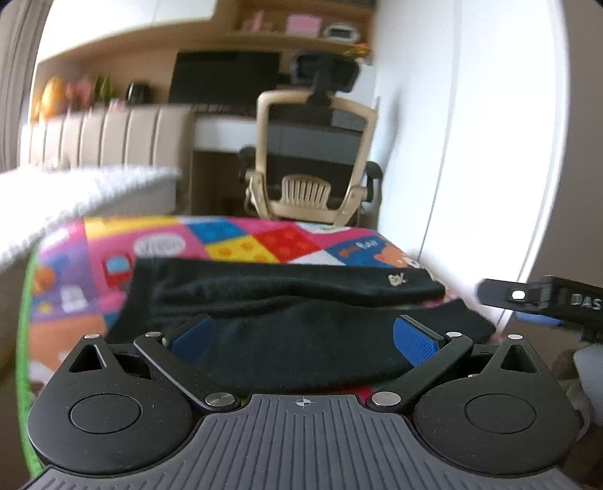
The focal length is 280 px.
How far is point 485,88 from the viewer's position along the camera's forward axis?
44.2cm

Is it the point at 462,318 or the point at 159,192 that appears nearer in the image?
the point at 462,318

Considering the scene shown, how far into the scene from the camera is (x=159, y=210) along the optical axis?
1.114 m

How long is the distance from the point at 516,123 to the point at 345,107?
0.665 m

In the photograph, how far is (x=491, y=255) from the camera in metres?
0.447

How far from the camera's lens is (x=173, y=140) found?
1.217 m

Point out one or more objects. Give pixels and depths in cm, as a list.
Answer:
- beige office chair (316, 150): 107.6 cm
- black garment (294, 301): 32.3 cm
- colourful patchwork mat (234, 241): 47.8 cm
- small white embroidered logo (396, 280): 43.3 cm
- white wall (470, 150): 52.6 cm
- dark monitor (225, 75): 146.6 cm

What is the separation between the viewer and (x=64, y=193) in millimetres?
730

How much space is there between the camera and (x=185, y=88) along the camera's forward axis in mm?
1465

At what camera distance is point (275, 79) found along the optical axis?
1497mm

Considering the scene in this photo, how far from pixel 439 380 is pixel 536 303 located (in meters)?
0.105

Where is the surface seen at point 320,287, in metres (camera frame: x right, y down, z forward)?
(0.023, 0.047, 0.347)

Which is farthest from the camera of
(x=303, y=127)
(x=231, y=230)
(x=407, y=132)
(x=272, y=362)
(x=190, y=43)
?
(x=190, y=43)

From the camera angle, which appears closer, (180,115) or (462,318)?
(462,318)

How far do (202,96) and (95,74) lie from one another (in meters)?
1.074

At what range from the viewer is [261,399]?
0.061 m

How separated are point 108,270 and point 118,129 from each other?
1.287 m

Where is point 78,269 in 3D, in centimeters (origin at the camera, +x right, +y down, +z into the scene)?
(-31.2, 2.9, 30.7)
